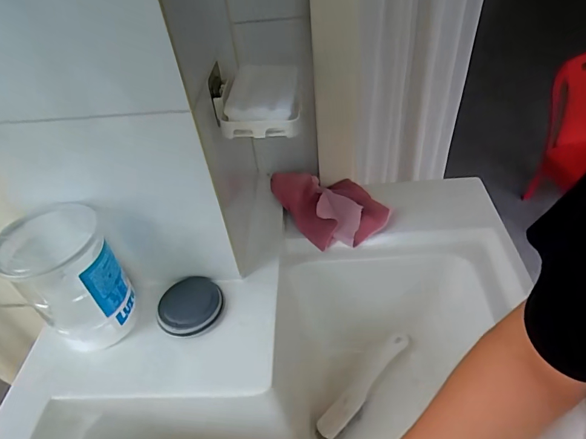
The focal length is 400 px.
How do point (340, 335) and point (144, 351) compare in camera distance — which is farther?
point (340, 335)

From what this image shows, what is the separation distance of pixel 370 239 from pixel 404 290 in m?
0.093

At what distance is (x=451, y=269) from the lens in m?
0.578

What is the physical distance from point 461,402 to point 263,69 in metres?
0.414

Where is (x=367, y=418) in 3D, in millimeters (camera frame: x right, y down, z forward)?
(114, 306, 610)

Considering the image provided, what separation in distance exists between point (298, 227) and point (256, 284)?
0.445ft

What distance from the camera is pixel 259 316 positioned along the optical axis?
49.0 centimetres

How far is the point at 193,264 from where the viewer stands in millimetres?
517

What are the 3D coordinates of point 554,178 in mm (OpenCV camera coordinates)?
(1248, -198, 1896)

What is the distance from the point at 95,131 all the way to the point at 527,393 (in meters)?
0.480

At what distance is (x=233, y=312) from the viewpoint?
0.487 metres

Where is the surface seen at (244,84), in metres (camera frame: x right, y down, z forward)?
(-0.054, -0.152, 0.447)

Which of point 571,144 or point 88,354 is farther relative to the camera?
point 571,144

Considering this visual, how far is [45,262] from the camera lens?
470 millimetres

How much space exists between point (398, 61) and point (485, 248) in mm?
636

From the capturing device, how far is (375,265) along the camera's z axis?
0.595m

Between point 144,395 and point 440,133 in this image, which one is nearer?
point 144,395

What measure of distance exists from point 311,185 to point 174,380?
1.124 ft

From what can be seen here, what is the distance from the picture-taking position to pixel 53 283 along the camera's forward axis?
1.268 ft

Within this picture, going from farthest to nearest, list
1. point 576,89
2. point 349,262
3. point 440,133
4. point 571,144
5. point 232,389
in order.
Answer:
1. point 571,144
2. point 576,89
3. point 440,133
4. point 349,262
5. point 232,389

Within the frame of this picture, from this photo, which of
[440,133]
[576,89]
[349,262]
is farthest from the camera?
[576,89]

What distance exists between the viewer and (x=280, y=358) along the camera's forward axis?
622mm

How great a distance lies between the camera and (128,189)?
0.445 metres
